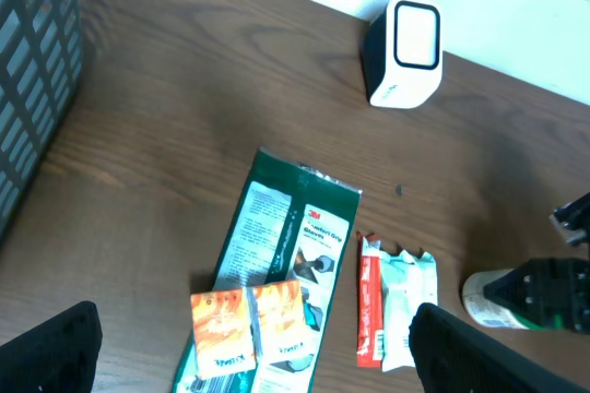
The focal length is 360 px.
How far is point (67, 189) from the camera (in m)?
0.37
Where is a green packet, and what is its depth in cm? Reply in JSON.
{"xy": [285, 243], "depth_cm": 40.2}
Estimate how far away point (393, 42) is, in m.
0.45
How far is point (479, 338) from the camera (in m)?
0.07
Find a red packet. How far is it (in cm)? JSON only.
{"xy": [370, 337], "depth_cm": 39.6}
